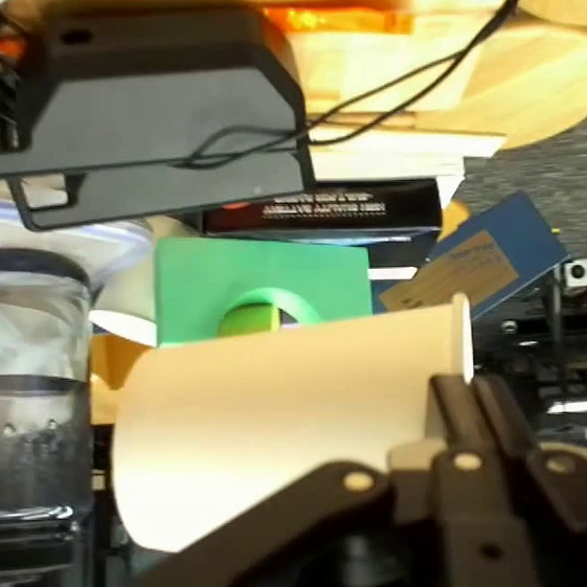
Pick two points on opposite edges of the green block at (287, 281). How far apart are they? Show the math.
Real size ≈ 15.2 cm
Endpoints: (155, 293), (367, 275)
Size in the image = sqrt((367 - 155)^2 + (293 - 275)^2) = 213 px
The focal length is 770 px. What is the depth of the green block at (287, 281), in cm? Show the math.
Distance = focal length * real size / size in the image = 770 * 15.2 / 213 = 54.9 cm
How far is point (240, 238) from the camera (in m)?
0.537
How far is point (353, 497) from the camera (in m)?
0.114
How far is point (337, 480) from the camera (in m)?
0.117
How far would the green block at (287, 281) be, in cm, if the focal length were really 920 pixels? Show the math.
Distance = focal length * real size / size in the image = 920 * 15.2 / 213 = 65.7 cm
